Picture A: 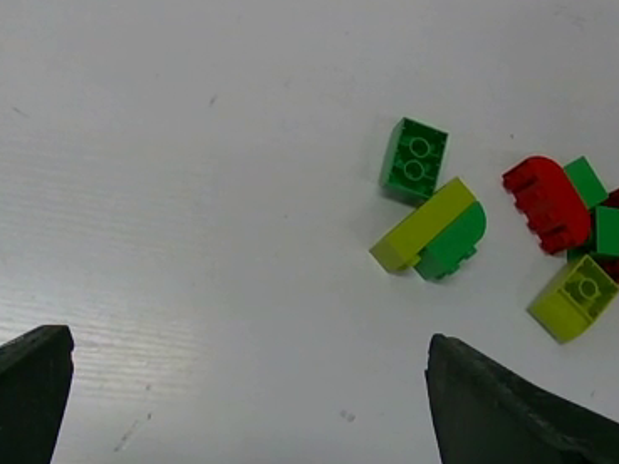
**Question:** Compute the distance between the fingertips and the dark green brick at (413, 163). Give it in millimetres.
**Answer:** 290 millimeters

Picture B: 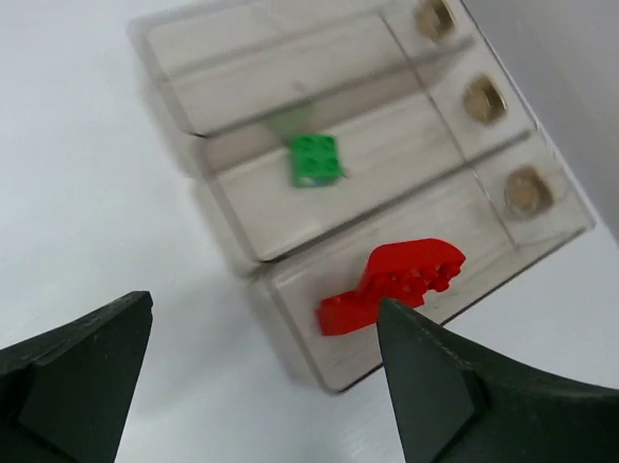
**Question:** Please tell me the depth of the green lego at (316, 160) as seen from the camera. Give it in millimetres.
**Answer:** 293 millimeters

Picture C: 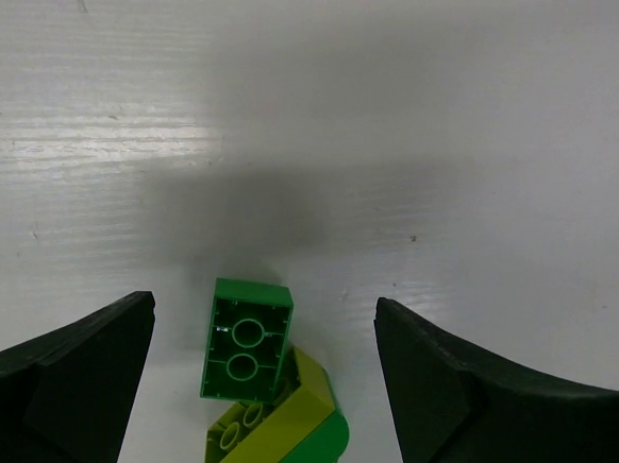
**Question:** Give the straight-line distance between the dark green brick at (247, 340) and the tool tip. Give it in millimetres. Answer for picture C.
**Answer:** 27 millimeters

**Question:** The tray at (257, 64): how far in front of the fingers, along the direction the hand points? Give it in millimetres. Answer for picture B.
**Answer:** 238 millimeters

